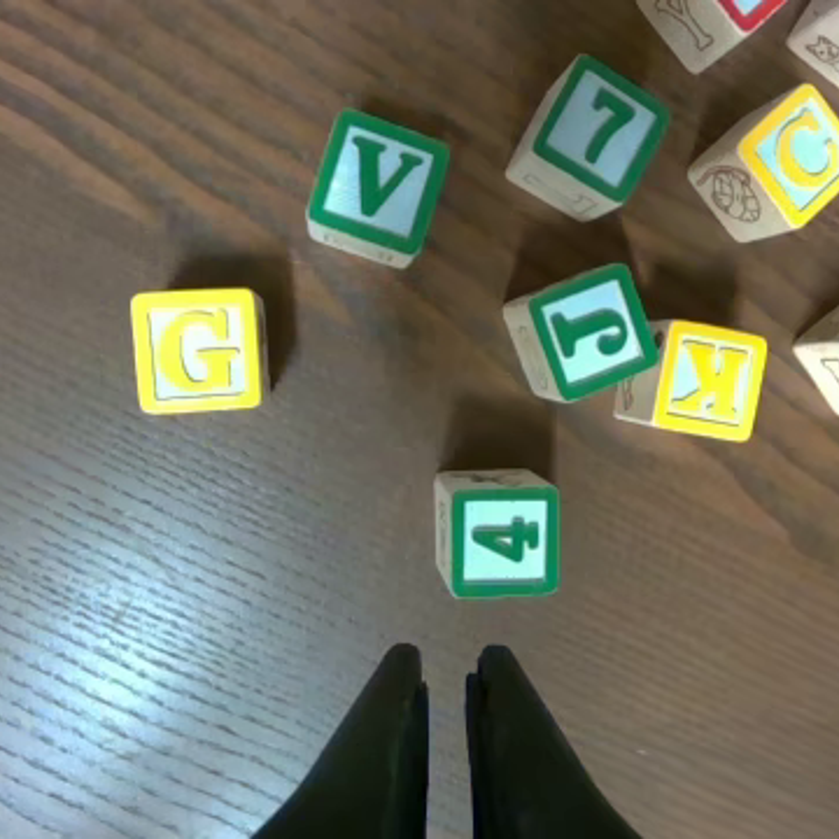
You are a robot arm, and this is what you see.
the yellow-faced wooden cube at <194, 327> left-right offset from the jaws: 6.1 centimeters left
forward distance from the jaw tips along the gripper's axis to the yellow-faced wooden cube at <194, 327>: 10.9 centimeters
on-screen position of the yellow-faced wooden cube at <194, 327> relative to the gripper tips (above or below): above
